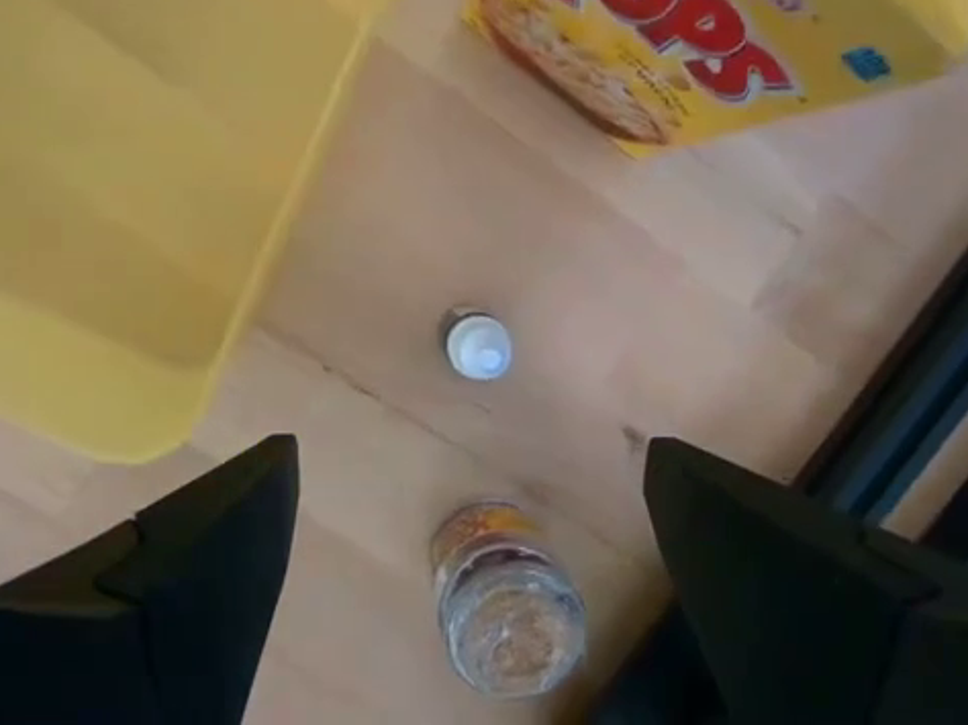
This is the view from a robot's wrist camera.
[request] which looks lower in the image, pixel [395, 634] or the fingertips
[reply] pixel [395, 634]
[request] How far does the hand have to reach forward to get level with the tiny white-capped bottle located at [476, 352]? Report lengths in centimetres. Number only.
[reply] 7.0
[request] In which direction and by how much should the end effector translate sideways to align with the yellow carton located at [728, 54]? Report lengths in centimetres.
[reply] right: 5.2
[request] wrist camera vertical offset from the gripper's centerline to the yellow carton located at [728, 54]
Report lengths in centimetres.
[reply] up: 6.6
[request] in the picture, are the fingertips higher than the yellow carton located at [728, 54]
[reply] no
